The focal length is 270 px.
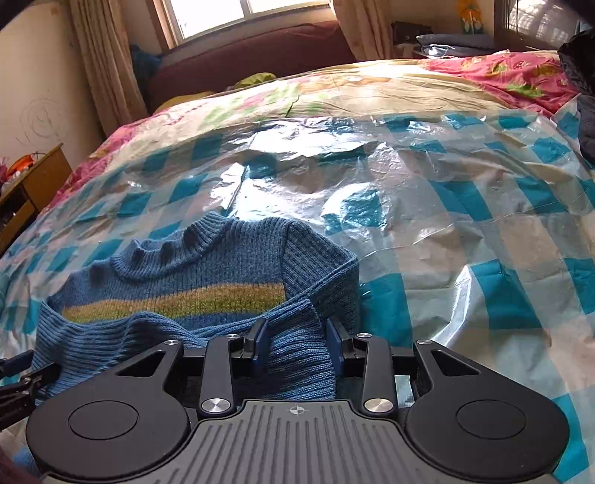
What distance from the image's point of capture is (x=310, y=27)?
1.447m

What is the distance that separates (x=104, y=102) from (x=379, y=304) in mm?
2573

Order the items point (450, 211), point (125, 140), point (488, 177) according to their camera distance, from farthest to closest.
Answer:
point (125, 140)
point (488, 177)
point (450, 211)

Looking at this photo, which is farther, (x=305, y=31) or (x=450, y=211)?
(x=305, y=31)

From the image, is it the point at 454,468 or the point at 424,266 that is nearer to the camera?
the point at 454,468

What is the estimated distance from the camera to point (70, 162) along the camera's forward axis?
154.7cm

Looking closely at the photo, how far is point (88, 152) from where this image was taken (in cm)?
173.2

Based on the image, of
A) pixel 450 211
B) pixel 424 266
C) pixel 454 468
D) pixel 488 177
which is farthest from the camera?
pixel 488 177

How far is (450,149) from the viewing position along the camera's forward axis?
289mm

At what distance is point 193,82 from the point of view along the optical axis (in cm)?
173.0

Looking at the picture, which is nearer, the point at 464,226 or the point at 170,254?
the point at 464,226

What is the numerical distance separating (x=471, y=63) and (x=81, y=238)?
1121 millimetres

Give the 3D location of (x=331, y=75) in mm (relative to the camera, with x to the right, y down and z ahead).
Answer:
(111, -606, 781)

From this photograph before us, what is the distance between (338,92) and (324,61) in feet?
4.497

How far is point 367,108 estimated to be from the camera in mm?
469

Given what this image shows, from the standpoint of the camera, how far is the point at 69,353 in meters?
0.183

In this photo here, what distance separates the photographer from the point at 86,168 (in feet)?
2.384

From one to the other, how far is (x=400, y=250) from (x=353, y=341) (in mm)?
126

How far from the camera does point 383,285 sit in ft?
0.608

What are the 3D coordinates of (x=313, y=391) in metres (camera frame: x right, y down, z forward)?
(0.007, 0.067, 0.126)

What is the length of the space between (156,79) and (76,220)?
80.70 inches

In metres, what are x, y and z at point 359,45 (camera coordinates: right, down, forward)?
(0.411, -1.415, 1.440)

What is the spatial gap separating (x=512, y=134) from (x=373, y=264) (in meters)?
0.357
